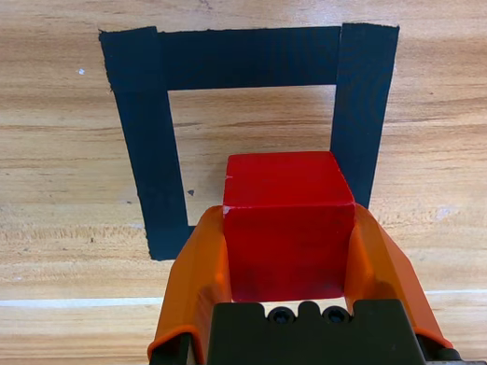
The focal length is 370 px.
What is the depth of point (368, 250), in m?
0.10
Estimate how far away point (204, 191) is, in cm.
15.9
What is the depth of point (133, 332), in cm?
20.9
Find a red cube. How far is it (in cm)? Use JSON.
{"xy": [287, 201], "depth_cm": 10.9}
